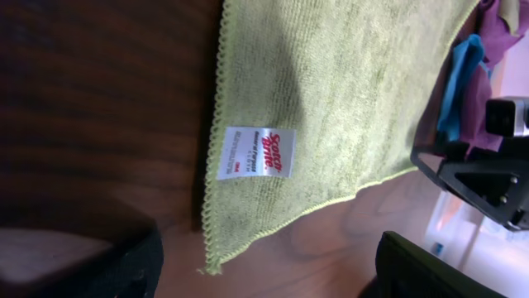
> If the small white tag is your reference, is the green cloth at (329, 63) up or down in this image?
up
> If the robot picked up the blue cloth at (469, 50), would it need to carry it left or right to reach the small white tag?
left
> In the picture, would the green cloth at (329, 63) be moved right or left to get to the blue cloth at (469, 50)?
right
> Suppose the fingers open to 1 cm. Is the small white tag too wide to slip between them? True or false?
true
> camera-relative depth of the blue cloth at (469, 50) versus the small white tag: farther or closer?
farther
> is the blue cloth at (469, 50) farther from the camera than the green cloth at (329, 63) or closer? one word please
farther
